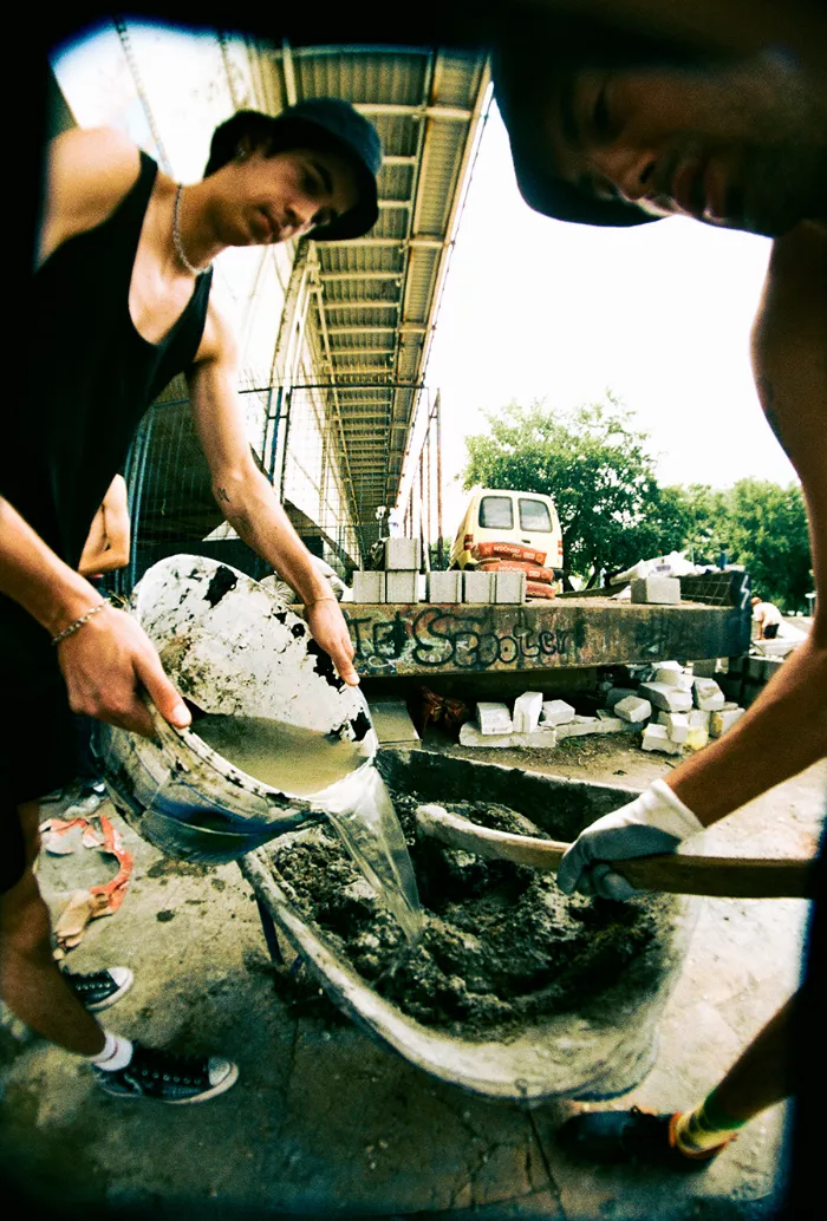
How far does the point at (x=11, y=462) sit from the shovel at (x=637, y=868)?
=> About 36.2 inches.
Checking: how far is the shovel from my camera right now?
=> The depth is 29.0 inches.
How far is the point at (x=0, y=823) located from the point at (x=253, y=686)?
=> The distance is about 19.0 inches.
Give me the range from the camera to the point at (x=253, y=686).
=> Looks like 42.3 inches.
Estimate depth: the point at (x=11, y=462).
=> It's 24.9 inches away.
